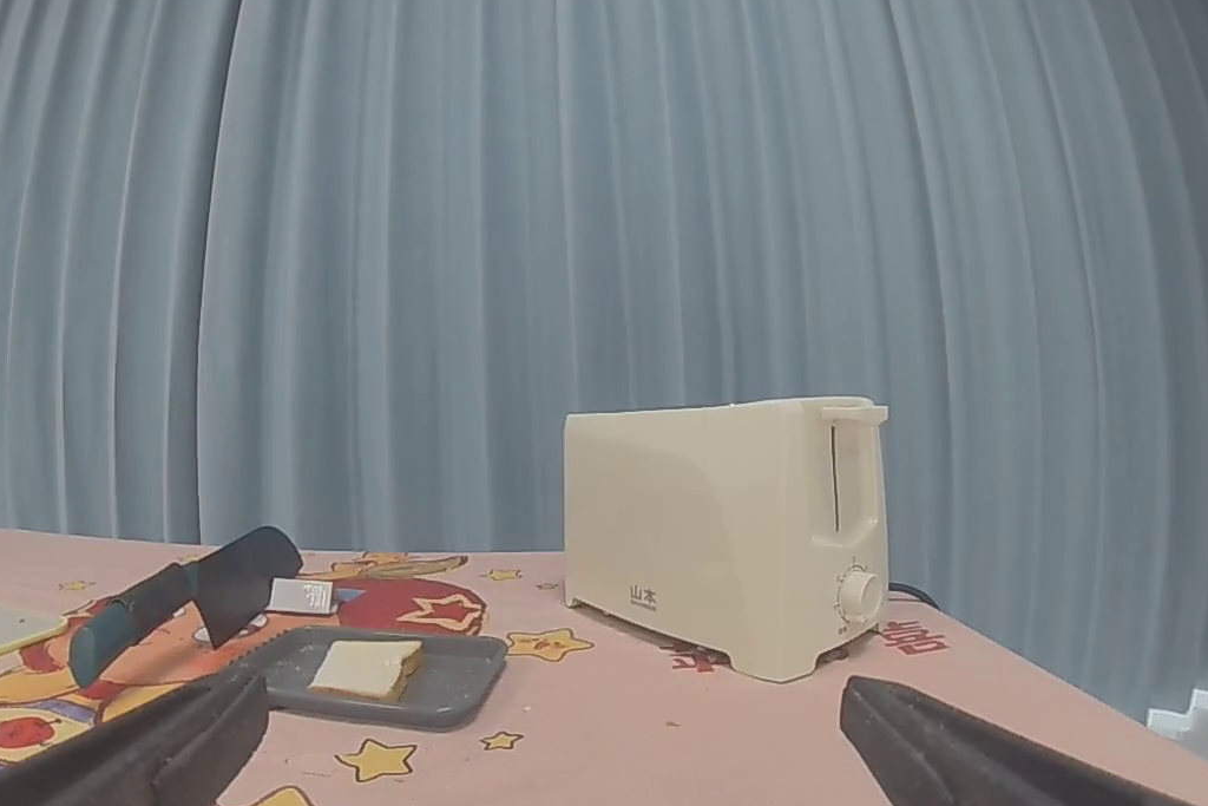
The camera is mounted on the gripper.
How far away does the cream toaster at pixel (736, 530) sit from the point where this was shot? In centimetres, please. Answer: 34.3 cm, roughly.
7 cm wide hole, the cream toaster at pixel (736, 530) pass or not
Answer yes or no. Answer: No.
